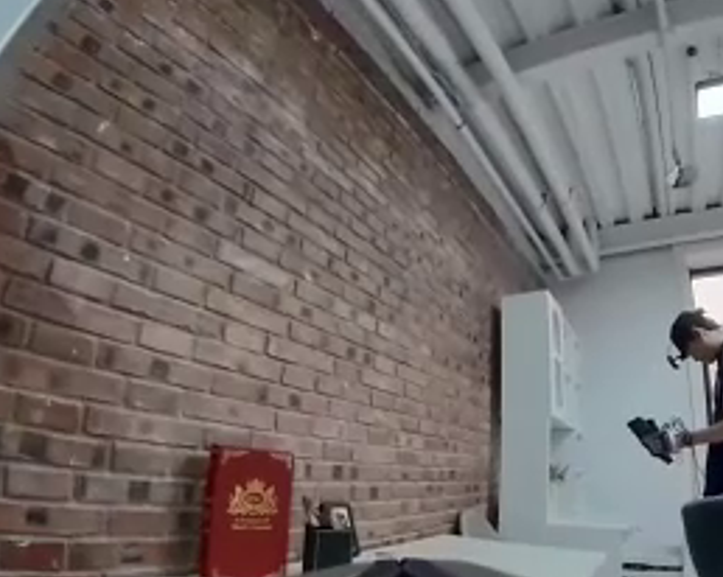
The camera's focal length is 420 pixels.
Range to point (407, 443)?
approx. 141 cm

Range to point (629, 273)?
approx. 317 cm

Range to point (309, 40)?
approx. 138 cm

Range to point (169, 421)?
approx. 78 cm

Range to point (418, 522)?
approx. 137 cm

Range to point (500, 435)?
approx. 211 cm

